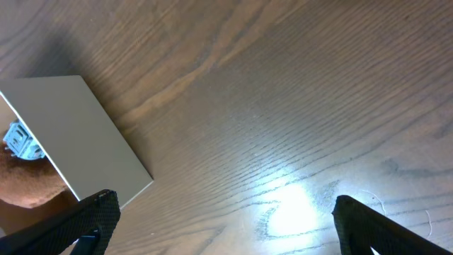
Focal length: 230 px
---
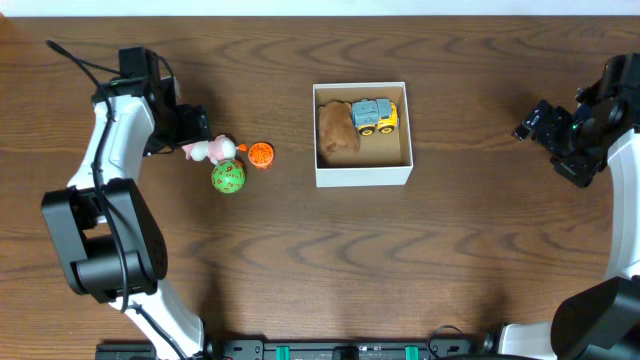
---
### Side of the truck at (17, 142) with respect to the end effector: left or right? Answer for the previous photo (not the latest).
left

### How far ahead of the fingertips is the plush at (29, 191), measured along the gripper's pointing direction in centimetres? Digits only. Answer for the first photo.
16.9

